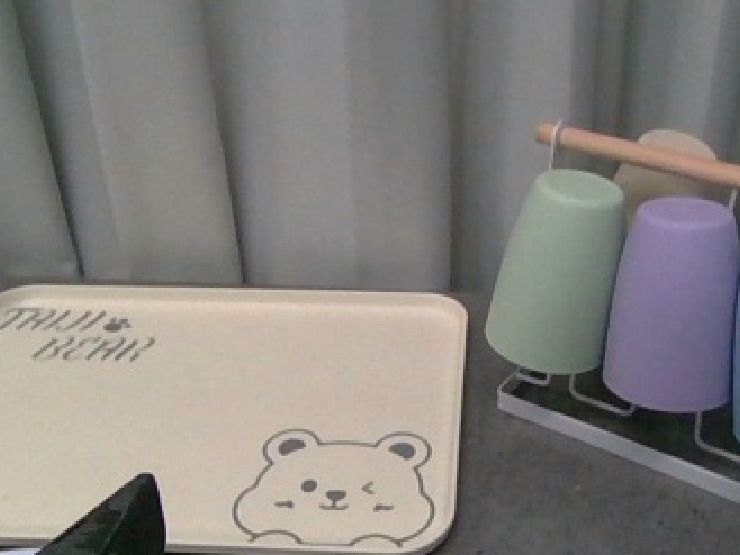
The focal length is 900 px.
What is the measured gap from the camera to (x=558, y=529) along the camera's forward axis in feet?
1.65

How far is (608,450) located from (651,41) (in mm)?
309

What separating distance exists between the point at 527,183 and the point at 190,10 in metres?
0.28

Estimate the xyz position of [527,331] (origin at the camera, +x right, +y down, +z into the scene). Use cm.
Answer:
(9.5, 3.3, 53.2)

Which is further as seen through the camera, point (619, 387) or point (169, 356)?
point (169, 356)

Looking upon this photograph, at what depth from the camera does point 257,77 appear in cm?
68.4

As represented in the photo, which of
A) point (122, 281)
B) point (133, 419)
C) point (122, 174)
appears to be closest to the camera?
point (133, 419)

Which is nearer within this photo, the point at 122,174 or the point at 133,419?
the point at 133,419

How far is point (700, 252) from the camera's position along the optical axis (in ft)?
1.51

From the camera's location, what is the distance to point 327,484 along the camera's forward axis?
1.778 feet

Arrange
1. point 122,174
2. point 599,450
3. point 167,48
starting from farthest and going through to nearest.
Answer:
point 122,174
point 167,48
point 599,450

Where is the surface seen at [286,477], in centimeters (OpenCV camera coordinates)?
(-5.0, 12.3, 55.1)

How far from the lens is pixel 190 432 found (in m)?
0.60

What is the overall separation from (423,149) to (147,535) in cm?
61.1

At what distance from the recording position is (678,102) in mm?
658

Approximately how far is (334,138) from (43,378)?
275mm

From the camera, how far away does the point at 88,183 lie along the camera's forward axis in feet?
2.47

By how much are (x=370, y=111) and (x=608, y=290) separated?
0.24 meters

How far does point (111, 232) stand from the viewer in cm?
76.9

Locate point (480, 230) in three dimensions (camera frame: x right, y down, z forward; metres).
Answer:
(0.091, -0.039, 0.733)

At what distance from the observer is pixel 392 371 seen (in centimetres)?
64.3

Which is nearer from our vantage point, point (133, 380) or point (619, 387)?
point (619, 387)

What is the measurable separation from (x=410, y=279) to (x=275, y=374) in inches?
6.02
